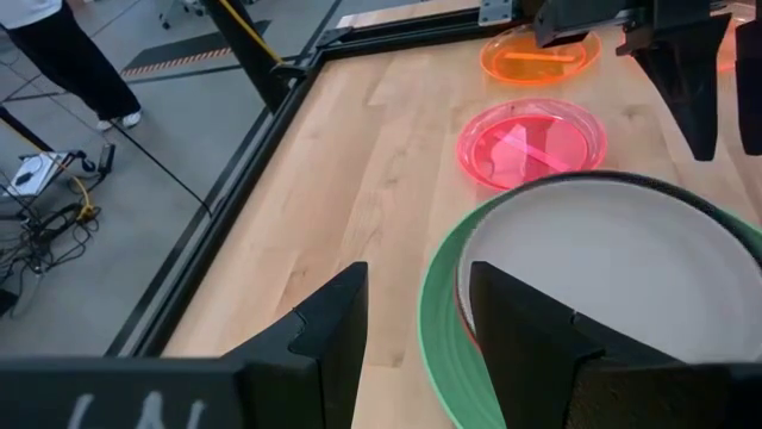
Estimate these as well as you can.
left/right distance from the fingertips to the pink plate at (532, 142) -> Right by 16.3 centimetres.
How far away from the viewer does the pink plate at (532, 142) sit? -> 45.2 centimetres.
